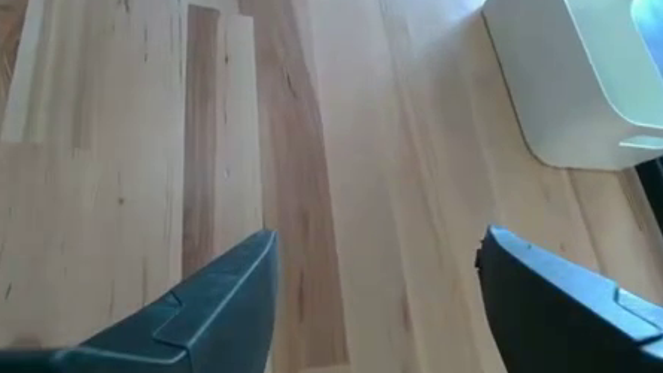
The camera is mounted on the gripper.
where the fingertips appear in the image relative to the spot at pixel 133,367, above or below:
above
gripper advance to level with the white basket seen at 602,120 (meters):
0.237
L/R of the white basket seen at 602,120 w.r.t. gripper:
right
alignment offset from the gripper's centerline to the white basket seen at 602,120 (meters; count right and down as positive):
(0.177, 0.033)
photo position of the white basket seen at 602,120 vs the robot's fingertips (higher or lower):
higher
